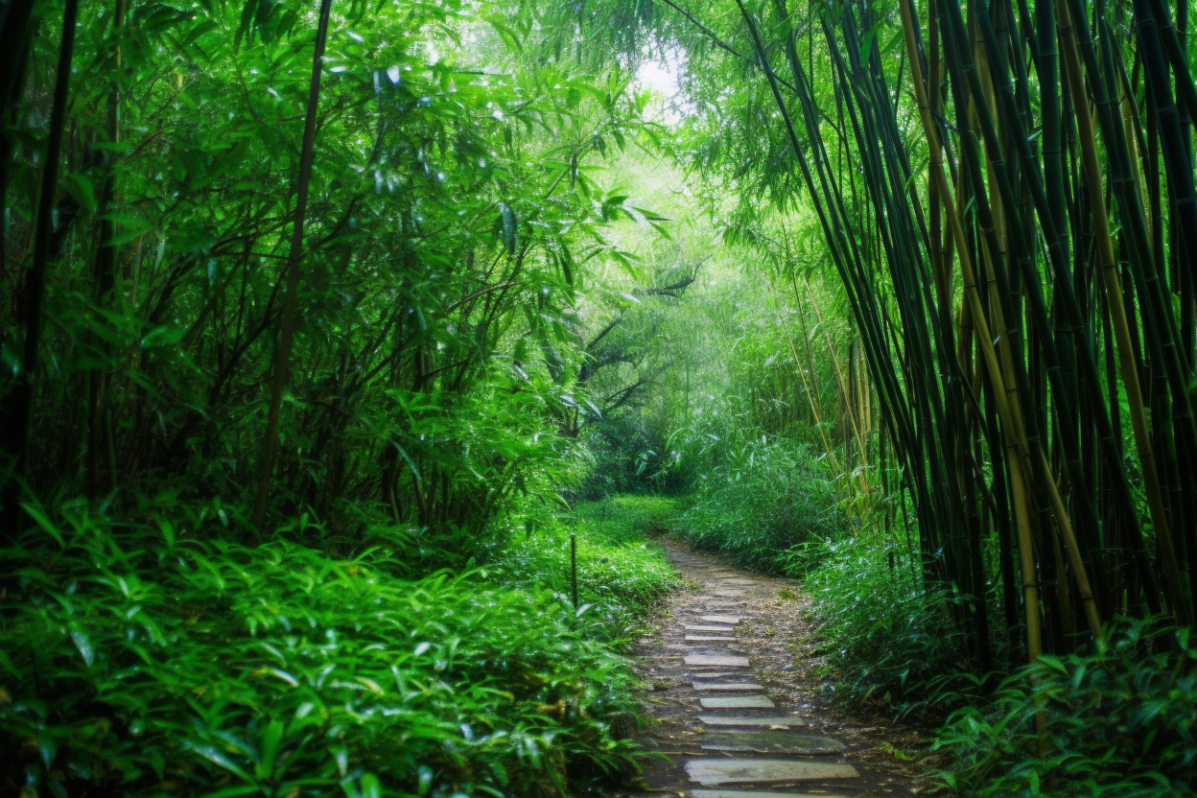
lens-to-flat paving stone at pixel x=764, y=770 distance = 2.9 meters
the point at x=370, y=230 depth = 3.3 meters
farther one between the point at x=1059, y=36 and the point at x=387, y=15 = the point at x=387, y=15
